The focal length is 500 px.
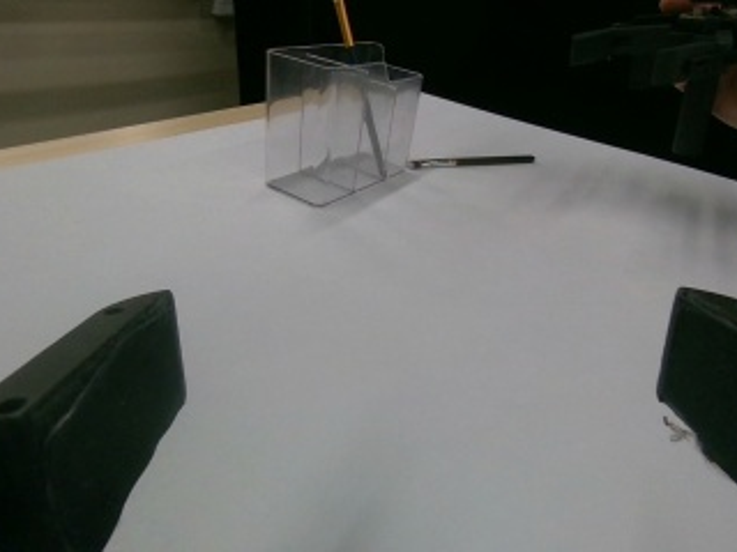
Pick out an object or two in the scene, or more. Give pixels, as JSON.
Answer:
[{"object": "clear plastic organizer", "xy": [344, 118]}]

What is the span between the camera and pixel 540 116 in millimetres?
937

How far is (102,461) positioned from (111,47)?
63.05 inches

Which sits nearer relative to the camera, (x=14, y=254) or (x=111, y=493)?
(x=111, y=493)

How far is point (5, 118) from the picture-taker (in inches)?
50.02

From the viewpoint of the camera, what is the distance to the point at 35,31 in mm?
1233

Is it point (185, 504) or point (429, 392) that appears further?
point (429, 392)

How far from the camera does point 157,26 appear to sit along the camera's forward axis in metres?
1.43

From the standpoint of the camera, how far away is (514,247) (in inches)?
14.24

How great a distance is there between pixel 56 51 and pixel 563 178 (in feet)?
4.45

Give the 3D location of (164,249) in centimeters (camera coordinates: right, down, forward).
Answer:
(-12.4, -1.6, 30.5)

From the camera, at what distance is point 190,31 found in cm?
150.1

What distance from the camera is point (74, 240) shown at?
30.0 cm

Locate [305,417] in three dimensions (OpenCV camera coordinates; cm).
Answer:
(-2.6, 5.9, 20.9)

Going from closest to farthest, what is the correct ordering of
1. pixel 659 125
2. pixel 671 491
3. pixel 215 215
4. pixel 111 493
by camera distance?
pixel 111 493
pixel 671 491
pixel 215 215
pixel 659 125

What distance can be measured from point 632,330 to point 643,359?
0.03m

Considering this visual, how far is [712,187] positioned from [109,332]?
0.62m

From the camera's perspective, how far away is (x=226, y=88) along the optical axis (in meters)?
1.68
